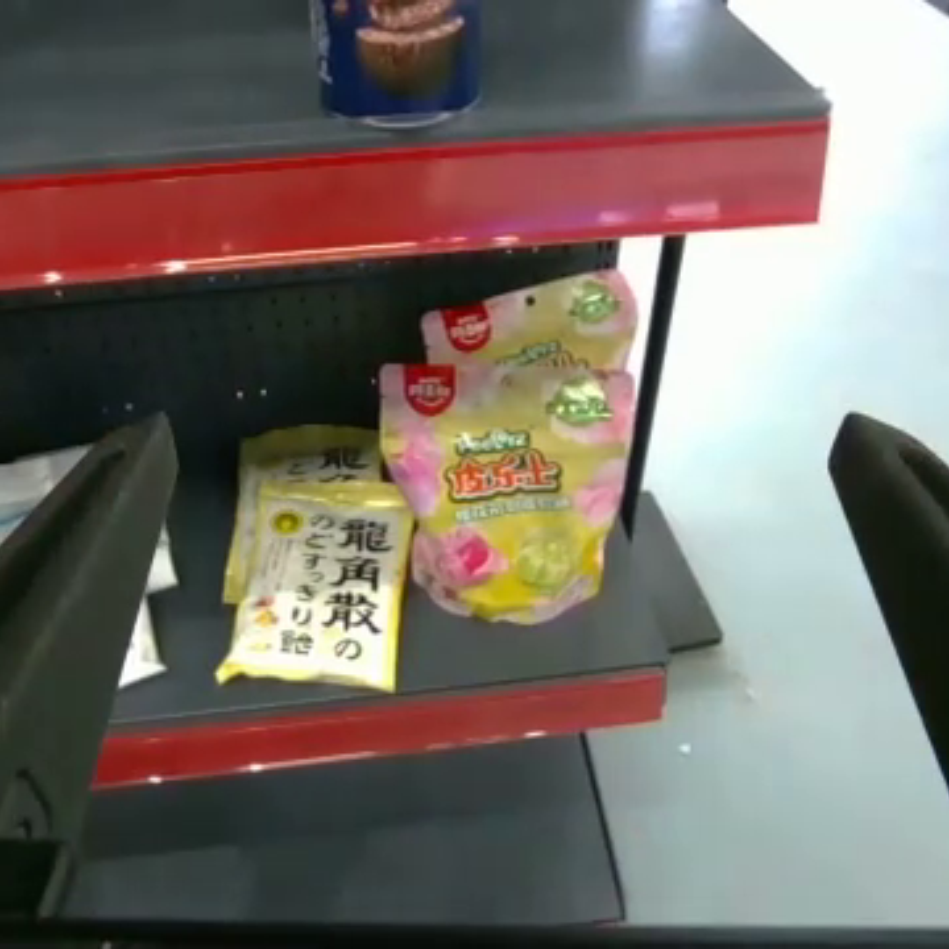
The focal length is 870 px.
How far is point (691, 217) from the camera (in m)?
0.350
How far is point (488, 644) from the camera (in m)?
0.667
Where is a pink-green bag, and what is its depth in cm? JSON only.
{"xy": [523, 462], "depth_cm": 60.0}
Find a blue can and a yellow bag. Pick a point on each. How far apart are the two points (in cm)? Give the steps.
Blue can: pixel (396, 56), depth ≈ 31.6 cm
Yellow bag: pixel (322, 560), depth ≈ 69.5 cm
Offset across the image ≈ 23.3 cm
Depth offset = 69.5 - 31.6 = 37.9 cm
Total distance = √(offset across the image² + depth offset²) = √(23.3² + 37.9²) = 44.5 cm
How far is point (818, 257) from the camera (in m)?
1.932
